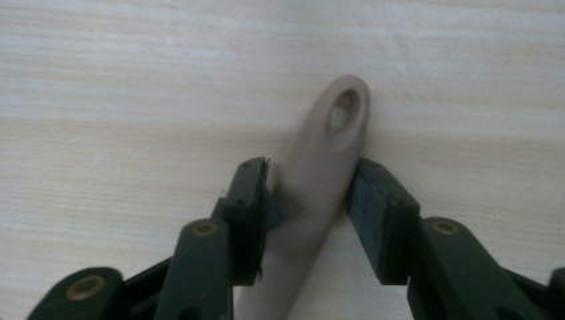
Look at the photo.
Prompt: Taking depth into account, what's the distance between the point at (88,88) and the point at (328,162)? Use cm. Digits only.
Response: 10.7

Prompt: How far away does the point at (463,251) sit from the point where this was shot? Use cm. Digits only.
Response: 6.0

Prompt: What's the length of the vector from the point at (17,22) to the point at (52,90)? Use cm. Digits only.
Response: 2.9

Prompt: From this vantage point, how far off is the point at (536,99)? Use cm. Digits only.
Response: 10.4

